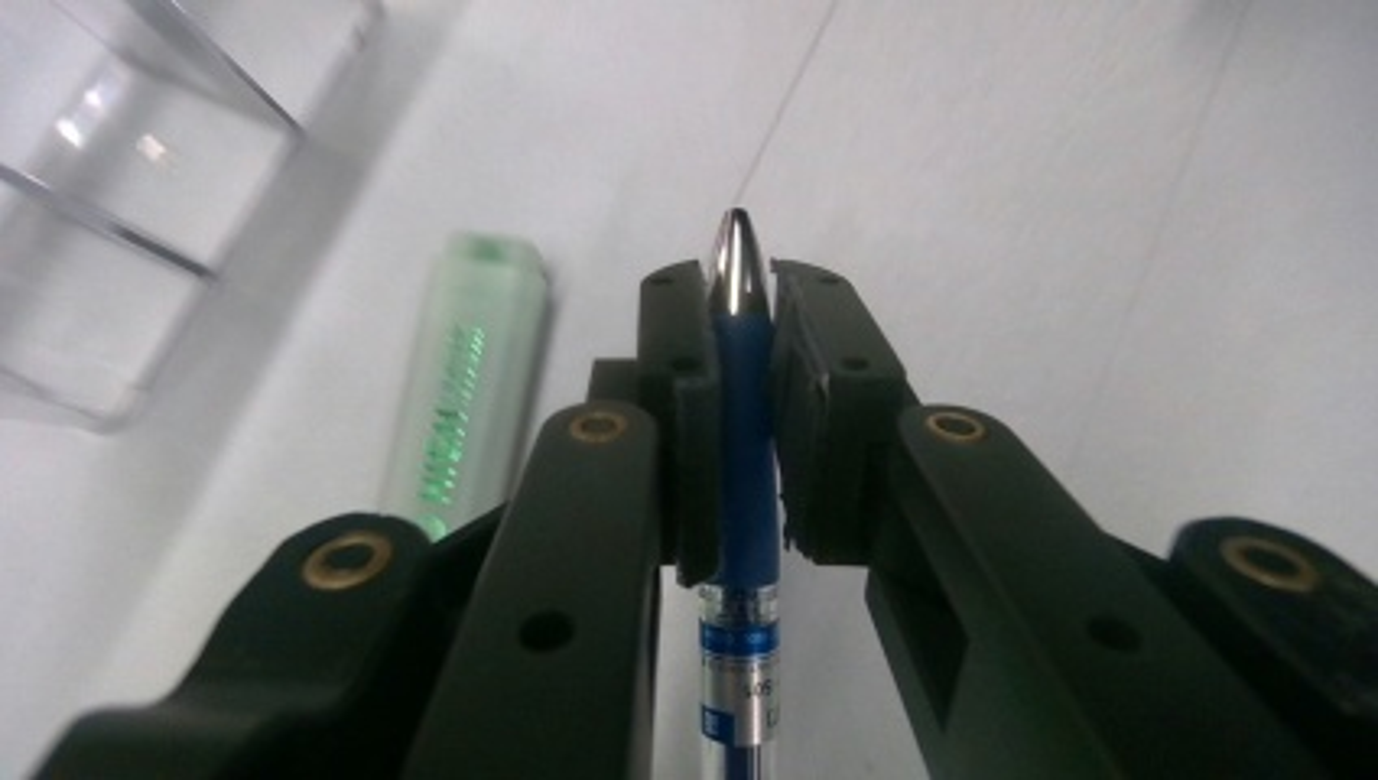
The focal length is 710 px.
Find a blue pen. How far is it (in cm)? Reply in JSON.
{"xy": [739, 632], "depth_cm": 9.5}
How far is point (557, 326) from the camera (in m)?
0.163
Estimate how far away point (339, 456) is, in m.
0.159
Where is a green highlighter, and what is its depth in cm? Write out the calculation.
Pixel: (466, 398)
Edge pixels: (411, 375), (528, 400)
Apparent size = sqrt((528 - 411)^2 + (400 - 375)^2) = 120 px
Actual size: about 2.5 cm
Distance from the camera = focal length * actual size / apparent size = 710 * 2.5 / 120 = 14.8 cm
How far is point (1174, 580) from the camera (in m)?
0.063
